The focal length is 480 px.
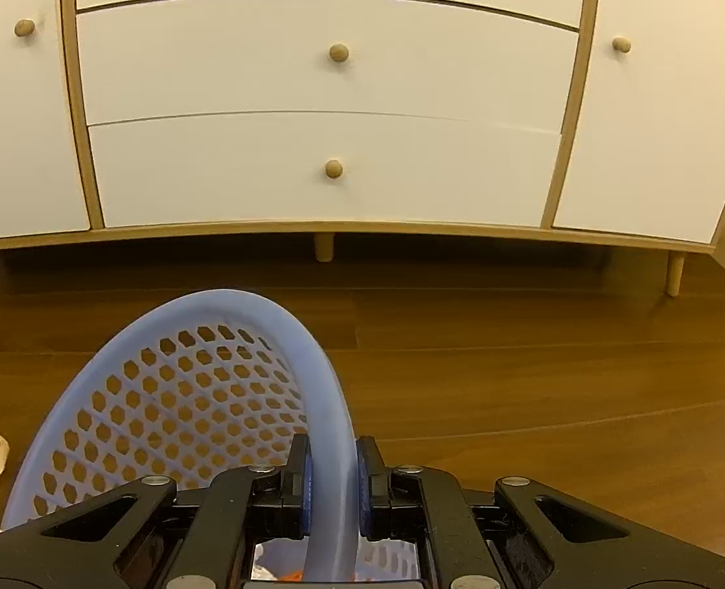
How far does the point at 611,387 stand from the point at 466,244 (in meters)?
0.38

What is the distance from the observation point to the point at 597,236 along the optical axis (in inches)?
25.88

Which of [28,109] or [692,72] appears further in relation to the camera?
[692,72]

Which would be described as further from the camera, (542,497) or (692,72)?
(692,72)

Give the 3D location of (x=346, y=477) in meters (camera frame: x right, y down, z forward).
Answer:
(-0.004, 0.043, 0.108)

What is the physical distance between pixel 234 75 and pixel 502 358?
47.0 centimetres

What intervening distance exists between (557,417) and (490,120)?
0.36m

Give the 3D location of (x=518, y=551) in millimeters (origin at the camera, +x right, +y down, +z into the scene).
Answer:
(27, 43, 71)

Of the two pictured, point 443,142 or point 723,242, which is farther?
point 723,242

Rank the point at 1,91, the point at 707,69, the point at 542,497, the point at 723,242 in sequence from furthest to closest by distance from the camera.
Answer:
the point at 723,242 > the point at 707,69 > the point at 1,91 > the point at 542,497

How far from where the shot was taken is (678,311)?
74.9 cm

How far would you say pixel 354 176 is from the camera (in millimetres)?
570

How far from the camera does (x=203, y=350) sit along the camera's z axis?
206 millimetres

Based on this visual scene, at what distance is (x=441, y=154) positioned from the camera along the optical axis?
56.5 centimetres

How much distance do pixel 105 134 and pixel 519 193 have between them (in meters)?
0.52

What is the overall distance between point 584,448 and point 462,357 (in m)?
0.19

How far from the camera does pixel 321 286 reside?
70.5 centimetres

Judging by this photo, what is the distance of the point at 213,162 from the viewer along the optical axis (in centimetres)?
53.4

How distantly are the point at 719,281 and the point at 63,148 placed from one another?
4.111ft

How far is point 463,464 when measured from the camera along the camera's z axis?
45.6 cm

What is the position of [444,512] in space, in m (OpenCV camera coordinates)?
(0.015, 0.037, 0.076)

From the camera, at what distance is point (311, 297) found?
68.1 cm

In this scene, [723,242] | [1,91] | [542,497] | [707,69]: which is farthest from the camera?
[723,242]
